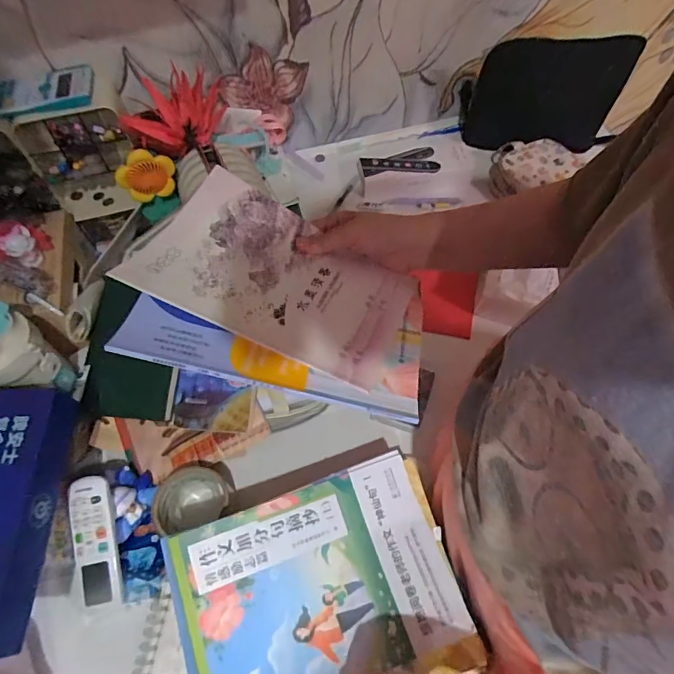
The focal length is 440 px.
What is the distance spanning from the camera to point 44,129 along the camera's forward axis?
61.9cm

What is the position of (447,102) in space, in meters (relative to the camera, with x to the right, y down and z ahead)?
(0.209, -0.444, 0.845)

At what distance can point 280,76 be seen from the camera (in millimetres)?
732

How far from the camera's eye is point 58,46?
2.016ft

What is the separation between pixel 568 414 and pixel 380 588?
0.985 ft

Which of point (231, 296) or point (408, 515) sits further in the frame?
point (408, 515)

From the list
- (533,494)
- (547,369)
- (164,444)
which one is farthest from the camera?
(164,444)

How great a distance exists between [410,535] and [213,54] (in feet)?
2.376

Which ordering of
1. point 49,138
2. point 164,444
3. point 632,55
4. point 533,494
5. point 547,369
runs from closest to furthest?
point 547,369 < point 533,494 < point 164,444 < point 49,138 < point 632,55

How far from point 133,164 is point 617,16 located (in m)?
0.873

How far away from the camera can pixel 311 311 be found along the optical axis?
1.332ft

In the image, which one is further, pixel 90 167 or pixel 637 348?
pixel 90 167

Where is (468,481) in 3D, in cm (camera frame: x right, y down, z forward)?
(11.2, 12.4, 37.3)

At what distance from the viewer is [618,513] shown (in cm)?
22.1

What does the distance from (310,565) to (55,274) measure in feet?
1.705

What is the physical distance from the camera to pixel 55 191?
0.690 metres

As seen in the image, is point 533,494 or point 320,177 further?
point 320,177

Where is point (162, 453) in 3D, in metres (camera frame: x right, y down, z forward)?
(-0.227, 0.152, 0.562)

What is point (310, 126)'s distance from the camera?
820mm

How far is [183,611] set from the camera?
0.420 m

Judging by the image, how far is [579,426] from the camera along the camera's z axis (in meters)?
0.243

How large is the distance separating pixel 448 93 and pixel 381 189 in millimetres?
239

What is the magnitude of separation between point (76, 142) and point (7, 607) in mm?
583
